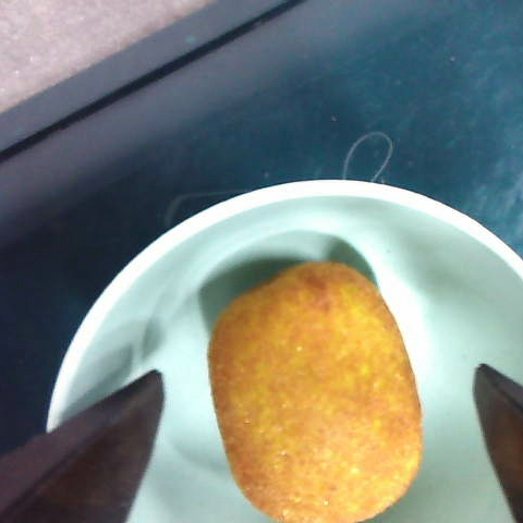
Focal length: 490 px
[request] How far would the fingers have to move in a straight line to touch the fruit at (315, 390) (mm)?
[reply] Around 4 millimetres to the fruit at (315, 390).
